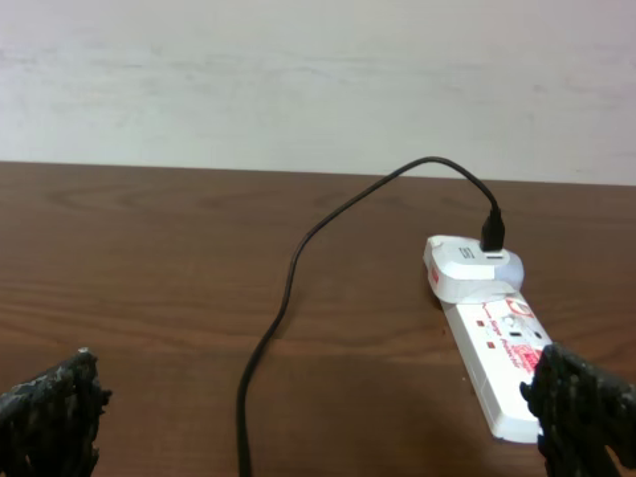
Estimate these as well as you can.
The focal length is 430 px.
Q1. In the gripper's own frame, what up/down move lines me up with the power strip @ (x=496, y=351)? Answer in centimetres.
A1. It's 12.1 centimetres down in the gripper's frame.

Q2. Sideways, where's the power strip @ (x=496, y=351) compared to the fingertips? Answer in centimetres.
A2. Close to 12.7 centimetres right.

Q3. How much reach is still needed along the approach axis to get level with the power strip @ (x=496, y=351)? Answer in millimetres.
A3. 161 millimetres in the pointing direction.

